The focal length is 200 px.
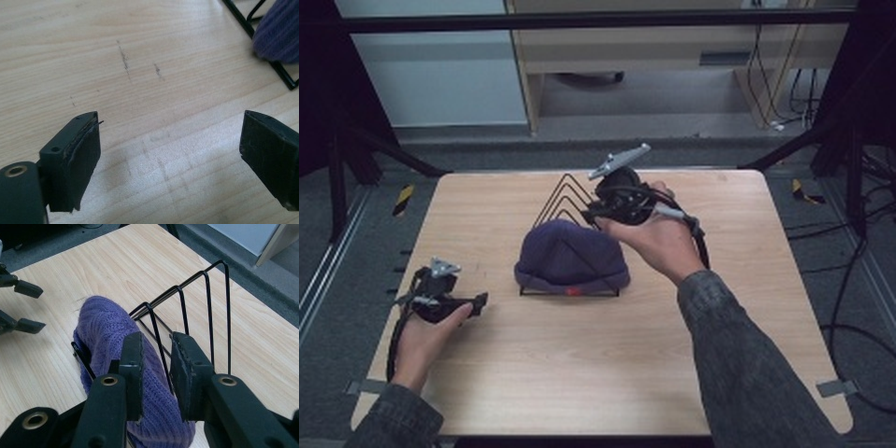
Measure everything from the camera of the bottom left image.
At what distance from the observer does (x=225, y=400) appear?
6.0 cm

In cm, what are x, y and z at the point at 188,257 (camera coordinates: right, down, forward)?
(8.6, -17.5, 45.9)

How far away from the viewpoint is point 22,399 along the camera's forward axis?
0.283 metres

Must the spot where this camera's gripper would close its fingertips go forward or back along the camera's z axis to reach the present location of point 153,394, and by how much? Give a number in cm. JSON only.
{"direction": "forward", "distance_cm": 2.8}

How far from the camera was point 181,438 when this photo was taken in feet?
0.521

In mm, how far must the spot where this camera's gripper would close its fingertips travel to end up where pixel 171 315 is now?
267

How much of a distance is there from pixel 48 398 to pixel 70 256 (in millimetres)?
308

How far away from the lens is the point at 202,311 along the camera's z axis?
38.4 centimetres

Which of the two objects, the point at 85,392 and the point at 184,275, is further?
the point at 184,275

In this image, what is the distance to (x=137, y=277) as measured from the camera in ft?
1.376

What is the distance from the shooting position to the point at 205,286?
41.8 centimetres

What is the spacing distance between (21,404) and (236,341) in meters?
0.351

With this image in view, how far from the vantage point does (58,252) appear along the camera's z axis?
4.482 ft

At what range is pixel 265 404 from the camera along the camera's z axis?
0.303 meters

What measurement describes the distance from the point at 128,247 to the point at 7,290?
0.271m

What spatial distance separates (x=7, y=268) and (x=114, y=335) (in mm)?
1501

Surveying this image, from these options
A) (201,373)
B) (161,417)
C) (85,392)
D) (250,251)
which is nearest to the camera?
(201,373)

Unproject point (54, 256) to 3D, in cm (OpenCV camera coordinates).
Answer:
(-21.0, -17.5, 43.7)

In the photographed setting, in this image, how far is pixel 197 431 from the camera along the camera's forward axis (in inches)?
10.96

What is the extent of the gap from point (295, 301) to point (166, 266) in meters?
1.117

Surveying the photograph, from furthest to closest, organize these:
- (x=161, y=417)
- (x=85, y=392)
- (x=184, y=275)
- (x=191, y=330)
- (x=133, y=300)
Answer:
(x=184, y=275), (x=133, y=300), (x=191, y=330), (x=85, y=392), (x=161, y=417)

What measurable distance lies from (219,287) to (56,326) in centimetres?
32.2

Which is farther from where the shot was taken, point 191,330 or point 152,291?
point 152,291

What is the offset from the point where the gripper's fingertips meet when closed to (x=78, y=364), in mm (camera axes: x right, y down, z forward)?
(-115, 39, 203)

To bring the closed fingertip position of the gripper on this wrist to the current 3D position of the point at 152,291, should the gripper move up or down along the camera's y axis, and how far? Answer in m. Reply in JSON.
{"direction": "up", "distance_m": 0.094}

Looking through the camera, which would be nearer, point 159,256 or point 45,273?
point 45,273

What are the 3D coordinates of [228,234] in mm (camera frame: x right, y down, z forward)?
(529, -681, 1382)
